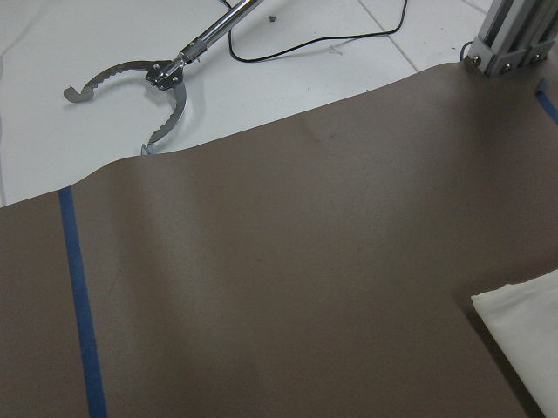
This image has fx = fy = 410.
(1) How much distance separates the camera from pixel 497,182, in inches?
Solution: 12.2 inches
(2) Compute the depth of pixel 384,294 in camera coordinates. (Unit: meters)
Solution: 0.268 meters
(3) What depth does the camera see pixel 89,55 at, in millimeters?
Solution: 553 millimeters
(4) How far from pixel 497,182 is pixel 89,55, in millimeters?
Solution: 527 millimeters
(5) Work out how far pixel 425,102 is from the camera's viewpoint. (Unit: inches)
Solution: 13.8 inches
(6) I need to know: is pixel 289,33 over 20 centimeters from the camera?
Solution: yes
